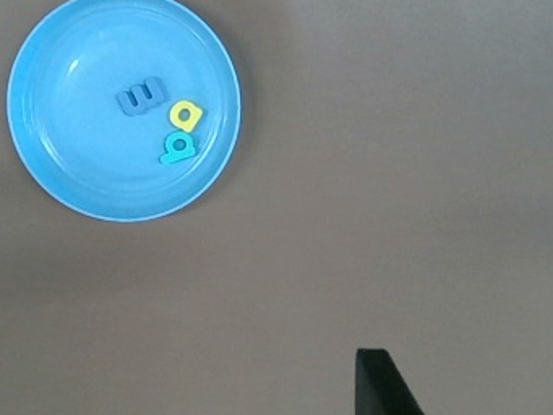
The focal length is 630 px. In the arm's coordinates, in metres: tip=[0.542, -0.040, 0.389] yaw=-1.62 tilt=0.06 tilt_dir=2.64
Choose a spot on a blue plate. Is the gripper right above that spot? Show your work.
Blue plate: at (122, 94)
Where the gripper would land: (212, 135)
Gap right in the picture ~ -0.078 m
Gap up in the picture ~ 0.036 m
Picture right, in the arm's axes = (cos(yaw), sin(yaw)) = (cos(-1.62), sin(-1.62)) = (-0.049, -0.999)
Picture up, in the arm's axes = (-sin(yaw), cos(yaw)) = (0.999, -0.049)
Move = gap right * picture right + gap up * picture up = -0.078 * (-0.049, -0.999) + 0.036 * (0.999, -0.049) = (0.040, 0.076) m
Goal = tip + move = (0.542, -0.040) + (0.040, 0.076) = (0.582, 0.036) m
Distance to move = sqrt(0.040**2 + 0.076**2) = 0.086 m
Lined up (within 0.02 m)? 0.086 >= 0.02, so no
